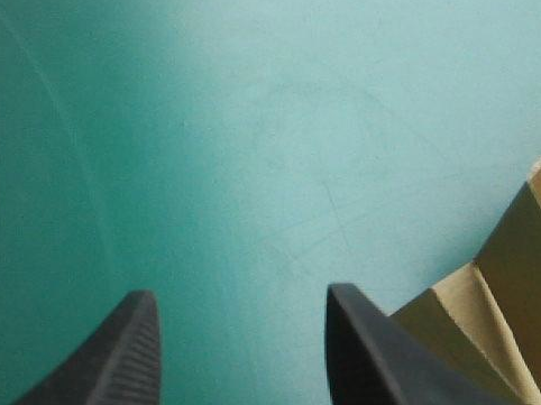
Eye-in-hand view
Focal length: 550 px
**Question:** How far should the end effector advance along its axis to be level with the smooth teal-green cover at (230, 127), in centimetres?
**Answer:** ~29.2 centimetres.

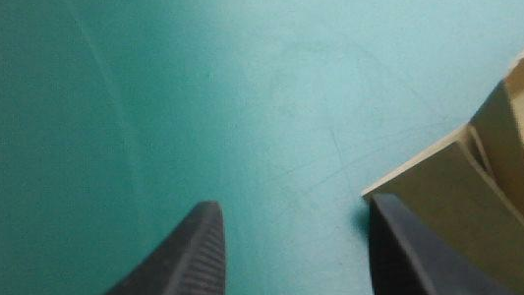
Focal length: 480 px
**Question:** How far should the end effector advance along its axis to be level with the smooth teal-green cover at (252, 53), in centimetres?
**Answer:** ~30.8 centimetres.

